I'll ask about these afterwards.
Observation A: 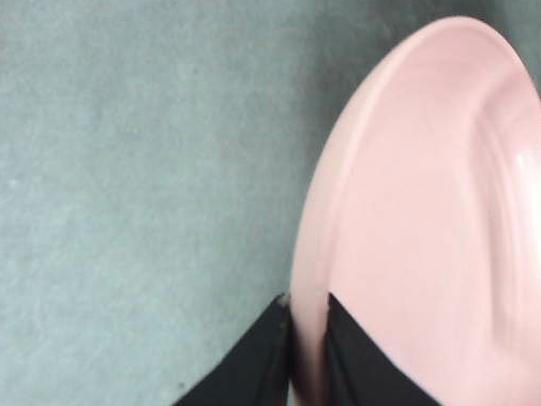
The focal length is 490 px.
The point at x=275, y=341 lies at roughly 9.8cm from the camera.
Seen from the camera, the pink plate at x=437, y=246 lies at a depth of 19.1cm.
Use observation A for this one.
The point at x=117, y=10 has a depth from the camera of 31.5cm.
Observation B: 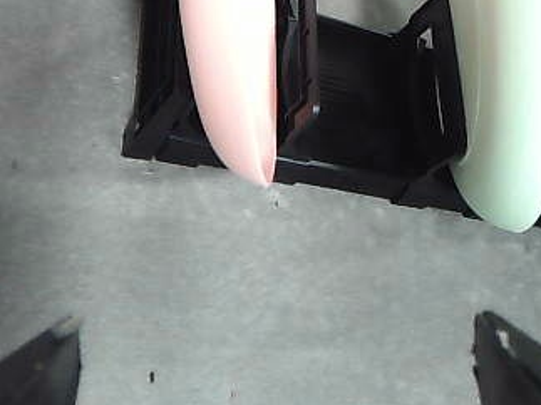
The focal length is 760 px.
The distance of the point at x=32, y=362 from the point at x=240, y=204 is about 32.2cm.
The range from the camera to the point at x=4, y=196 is 36.9cm.
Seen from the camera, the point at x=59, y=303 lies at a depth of 36.5cm.
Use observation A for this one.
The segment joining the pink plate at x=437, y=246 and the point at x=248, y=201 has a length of 13.4cm.
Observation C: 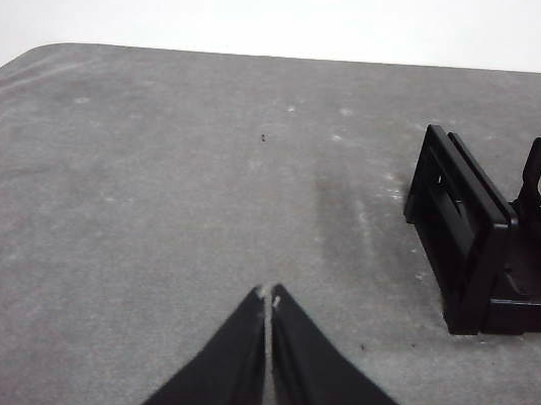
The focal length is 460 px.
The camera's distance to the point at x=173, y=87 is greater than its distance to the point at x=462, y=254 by 30.4cm.
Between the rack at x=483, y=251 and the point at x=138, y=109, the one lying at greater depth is the point at x=138, y=109.
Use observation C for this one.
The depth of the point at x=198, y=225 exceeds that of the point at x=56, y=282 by 5.4cm.
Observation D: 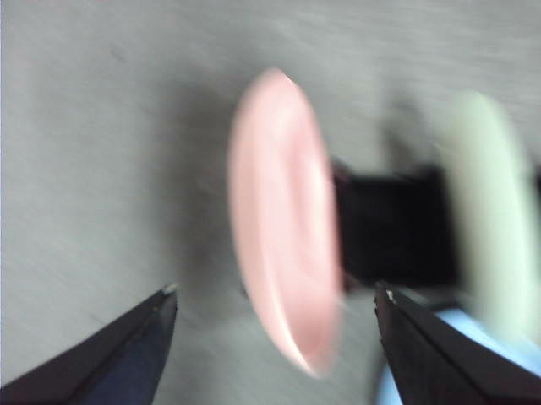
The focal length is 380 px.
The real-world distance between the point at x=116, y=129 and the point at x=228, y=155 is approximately 10.6cm.
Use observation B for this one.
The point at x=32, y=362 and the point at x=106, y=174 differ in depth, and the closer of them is the point at x=32, y=362.
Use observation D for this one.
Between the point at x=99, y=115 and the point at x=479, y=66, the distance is 43.7cm.
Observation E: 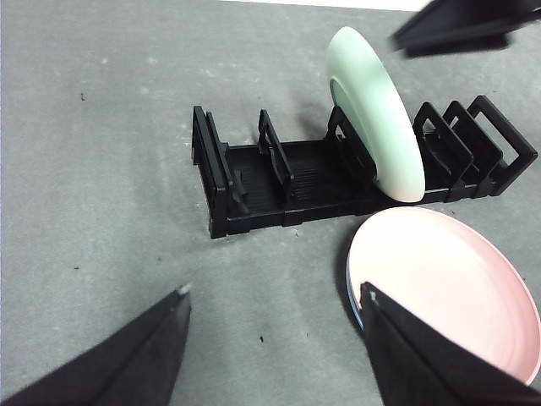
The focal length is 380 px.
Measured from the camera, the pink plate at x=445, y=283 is 41.2cm away.
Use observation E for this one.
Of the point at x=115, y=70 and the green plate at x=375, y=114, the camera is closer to the green plate at x=375, y=114.
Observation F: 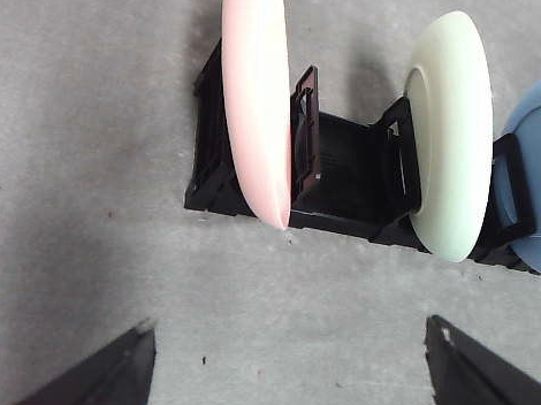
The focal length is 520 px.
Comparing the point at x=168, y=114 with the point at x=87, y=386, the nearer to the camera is the point at x=87, y=386.
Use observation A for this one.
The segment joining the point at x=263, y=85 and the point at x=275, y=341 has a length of 22.3cm.
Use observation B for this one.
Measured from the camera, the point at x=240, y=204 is 42.7cm away.
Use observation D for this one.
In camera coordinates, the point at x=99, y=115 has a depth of 36.2cm.
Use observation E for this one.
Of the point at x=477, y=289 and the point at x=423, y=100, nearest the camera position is the point at x=477, y=289.
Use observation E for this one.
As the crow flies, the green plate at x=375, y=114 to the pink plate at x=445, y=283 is 20.2cm.
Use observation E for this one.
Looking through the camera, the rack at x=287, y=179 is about 38.6cm away.
